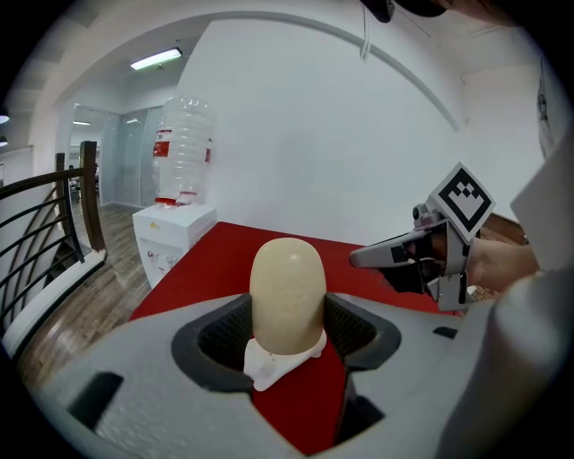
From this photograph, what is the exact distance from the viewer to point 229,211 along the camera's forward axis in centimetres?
70.6

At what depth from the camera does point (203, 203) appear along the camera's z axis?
0.658 meters

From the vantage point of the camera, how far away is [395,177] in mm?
715

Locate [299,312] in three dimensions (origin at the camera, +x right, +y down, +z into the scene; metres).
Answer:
(0.007, 0.055, 0.080)

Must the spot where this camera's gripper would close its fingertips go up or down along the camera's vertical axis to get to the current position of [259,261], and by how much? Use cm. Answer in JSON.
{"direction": "up", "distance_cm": 3.0}

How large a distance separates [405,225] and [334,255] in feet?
2.418

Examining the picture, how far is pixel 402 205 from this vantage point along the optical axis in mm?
797

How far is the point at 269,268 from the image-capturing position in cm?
8.7

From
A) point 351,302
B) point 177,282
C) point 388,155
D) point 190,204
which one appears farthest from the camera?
point 388,155

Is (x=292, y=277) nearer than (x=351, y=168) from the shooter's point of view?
Yes

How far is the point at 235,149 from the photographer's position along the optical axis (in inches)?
23.27

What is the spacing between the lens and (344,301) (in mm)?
75

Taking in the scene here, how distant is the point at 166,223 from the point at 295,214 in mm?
609

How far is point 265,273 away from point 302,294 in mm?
28

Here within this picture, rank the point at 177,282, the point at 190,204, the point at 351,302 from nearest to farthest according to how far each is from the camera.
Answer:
1. the point at 351,302
2. the point at 177,282
3. the point at 190,204

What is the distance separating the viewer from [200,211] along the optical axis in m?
0.561

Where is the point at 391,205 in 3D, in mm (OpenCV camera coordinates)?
(708, -158, 786)

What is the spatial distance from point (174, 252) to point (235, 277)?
31.2 cm

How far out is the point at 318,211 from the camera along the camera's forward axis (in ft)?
2.487

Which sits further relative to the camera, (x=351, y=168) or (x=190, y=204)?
(x=351, y=168)

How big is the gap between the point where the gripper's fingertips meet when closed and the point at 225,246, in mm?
486

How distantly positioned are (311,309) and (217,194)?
74.0 centimetres

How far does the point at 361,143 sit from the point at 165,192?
983 mm

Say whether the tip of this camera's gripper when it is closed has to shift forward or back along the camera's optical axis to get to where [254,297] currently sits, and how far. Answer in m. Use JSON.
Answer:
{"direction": "back", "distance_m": 0.024}

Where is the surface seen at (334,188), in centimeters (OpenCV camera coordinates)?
(25.8, -22.4, 71.5)

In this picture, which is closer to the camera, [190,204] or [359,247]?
[190,204]

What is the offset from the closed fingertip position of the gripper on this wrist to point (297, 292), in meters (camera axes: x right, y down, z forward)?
(-0.002, -0.012, -0.027)
